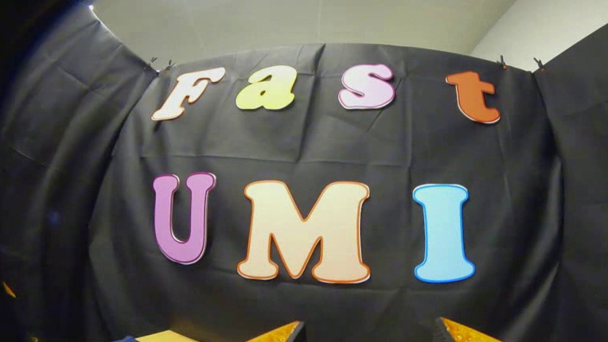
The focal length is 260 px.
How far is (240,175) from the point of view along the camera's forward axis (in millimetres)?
826

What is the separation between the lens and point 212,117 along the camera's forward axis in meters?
0.974

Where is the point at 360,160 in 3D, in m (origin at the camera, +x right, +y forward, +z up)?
(0.170, 0.768, 0.039)

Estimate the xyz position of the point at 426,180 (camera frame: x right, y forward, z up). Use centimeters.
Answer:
(36.1, 69.8, -2.4)

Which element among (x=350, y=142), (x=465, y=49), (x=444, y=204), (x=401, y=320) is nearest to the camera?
(x=401, y=320)

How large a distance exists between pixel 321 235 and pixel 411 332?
0.408 m

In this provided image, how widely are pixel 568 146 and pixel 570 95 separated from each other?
29.3 cm

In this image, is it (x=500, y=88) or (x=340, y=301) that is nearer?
(x=340, y=301)

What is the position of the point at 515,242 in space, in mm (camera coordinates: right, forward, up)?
(626, 543, -227)

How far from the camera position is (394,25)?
2.085 metres

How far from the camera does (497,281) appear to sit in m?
0.511

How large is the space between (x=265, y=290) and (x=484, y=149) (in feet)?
2.879

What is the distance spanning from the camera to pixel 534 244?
52.8 centimetres

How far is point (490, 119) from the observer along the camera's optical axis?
75.6 cm

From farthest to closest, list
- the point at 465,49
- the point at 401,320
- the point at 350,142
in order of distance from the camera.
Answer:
1. the point at 465,49
2. the point at 350,142
3. the point at 401,320

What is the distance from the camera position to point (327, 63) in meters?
1.026

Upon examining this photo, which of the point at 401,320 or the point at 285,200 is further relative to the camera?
the point at 285,200

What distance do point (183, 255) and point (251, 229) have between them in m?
0.285

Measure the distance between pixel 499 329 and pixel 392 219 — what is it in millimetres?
547

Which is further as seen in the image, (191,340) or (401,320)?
(191,340)

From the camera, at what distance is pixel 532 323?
41.4cm

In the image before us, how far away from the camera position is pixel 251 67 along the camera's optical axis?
3.559 feet

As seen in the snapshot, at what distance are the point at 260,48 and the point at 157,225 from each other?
3.299ft
